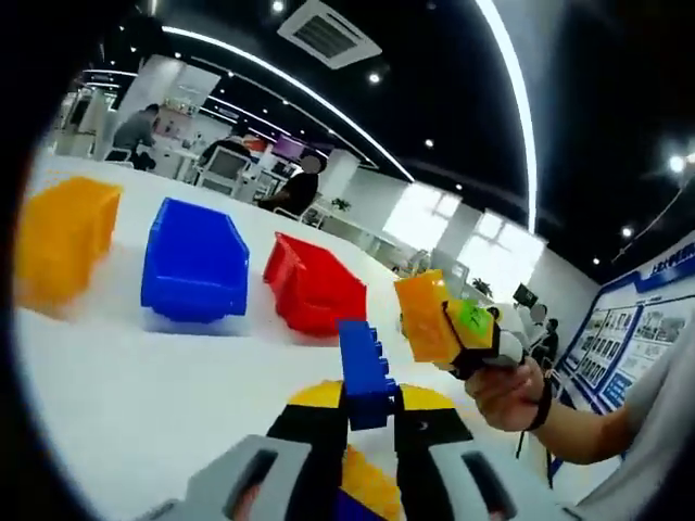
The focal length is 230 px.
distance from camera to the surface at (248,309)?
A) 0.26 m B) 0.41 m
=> A
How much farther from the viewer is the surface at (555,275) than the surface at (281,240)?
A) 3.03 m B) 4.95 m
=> A
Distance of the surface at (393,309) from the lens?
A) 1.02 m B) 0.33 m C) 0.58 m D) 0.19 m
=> C
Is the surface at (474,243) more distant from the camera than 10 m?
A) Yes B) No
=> B
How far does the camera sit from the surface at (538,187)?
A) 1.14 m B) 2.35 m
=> B
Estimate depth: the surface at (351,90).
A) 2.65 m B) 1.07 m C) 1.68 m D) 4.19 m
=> A
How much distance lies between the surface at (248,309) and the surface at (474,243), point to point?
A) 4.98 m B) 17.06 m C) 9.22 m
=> A
